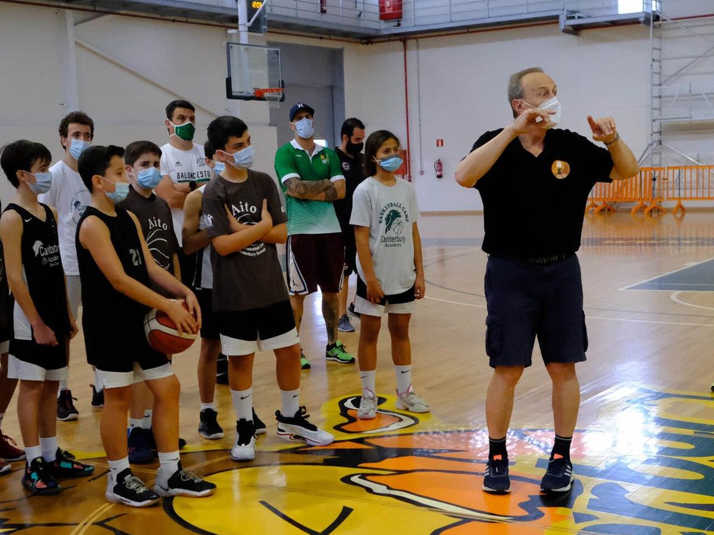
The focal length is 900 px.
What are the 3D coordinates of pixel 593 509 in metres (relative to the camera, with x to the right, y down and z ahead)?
(0.97, 0.99, 3.63)

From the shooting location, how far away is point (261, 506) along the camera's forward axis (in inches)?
154

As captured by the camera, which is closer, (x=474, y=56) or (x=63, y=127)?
(x=63, y=127)

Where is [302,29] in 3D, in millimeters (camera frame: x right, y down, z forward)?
(-1401, -6253, 23693)

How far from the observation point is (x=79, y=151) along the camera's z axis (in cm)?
518

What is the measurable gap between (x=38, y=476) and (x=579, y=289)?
8.57ft

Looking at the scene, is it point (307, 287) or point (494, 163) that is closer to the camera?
point (494, 163)

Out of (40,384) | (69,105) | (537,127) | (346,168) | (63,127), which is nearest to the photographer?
(537,127)

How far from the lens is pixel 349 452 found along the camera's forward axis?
4.61 meters

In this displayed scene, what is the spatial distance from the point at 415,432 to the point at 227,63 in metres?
15.6

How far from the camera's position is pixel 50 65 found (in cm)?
1870

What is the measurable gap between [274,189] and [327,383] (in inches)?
78.1

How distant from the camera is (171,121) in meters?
5.67

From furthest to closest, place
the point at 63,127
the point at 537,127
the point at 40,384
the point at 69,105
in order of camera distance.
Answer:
the point at 69,105
the point at 63,127
the point at 40,384
the point at 537,127

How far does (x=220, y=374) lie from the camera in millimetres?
6247

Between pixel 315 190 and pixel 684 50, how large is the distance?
59.8ft

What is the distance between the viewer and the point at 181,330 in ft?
13.1

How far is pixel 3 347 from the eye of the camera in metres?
4.66

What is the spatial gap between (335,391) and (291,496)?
1926 millimetres

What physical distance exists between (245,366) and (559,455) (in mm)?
1647

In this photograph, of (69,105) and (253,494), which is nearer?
(253,494)

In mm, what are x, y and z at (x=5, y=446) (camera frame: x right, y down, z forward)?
(-1809, 922, 4808)

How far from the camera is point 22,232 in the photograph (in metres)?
4.27
